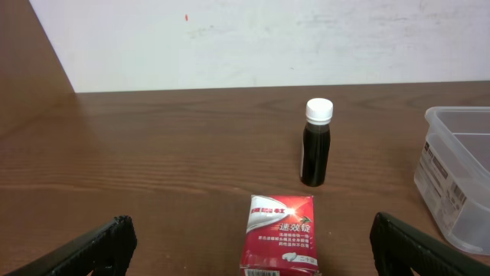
(1) To back away from the container at (452, 172), should the gripper move toward the left or right side of the image?
Solution: left
(2) Nudging the white printed sticker at (442, 195) so it sits further from the image's vertical centre line means moving it which way, left or right?
Solution: right
(3) Which direction, right or left as seen in the image, should the white printed sticker at (442, 195) be nudged to get it farther from the white cap at (318, 106)?
Solution: right
(4) If you guide a person sharing the camera's view toward the container at (452, 172) by clock directions, with 12 straight ahead, is it closer to 3 o'clock or 9 o'clock?
Solution: 3 o'clock
(5) Which direction, right or left, do you sweep the bottle at (315, 133) to get it farther from the gripper, as the camera sees it?
Solution: right
